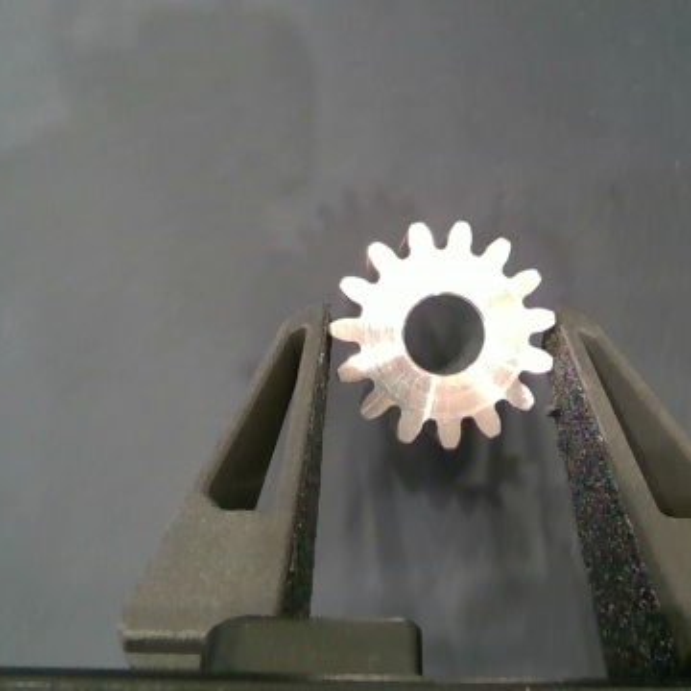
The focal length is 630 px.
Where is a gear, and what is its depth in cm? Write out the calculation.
Pixel: (446, 396)
Edges: (442, 248), (442, 444)
Size in pixels = 444 - 248 = 196 px
Physical size: about 3.8 cm
Depth = focal length * physical size / size in pixels = 630 * 3.8 / 196 = 12.2 cm
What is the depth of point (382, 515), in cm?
16.7
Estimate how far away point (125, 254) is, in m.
0.164
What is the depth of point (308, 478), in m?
0.087
